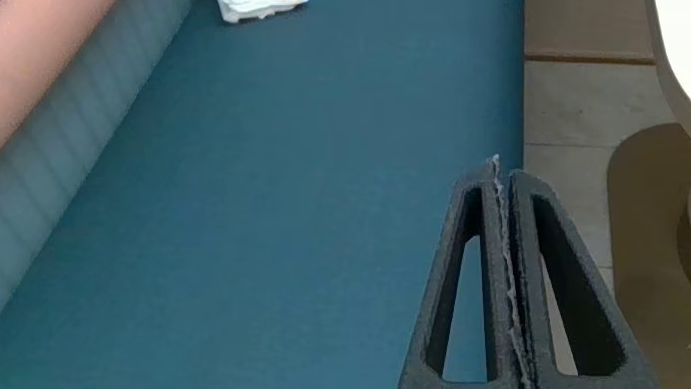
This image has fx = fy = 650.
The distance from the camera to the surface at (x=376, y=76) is 0.856m.
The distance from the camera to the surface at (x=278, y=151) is 0.779m.
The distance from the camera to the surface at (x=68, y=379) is 0.605m.
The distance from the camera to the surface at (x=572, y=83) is 1.515m.
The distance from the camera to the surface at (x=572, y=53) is 1.592m.
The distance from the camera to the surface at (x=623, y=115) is 1.418m.
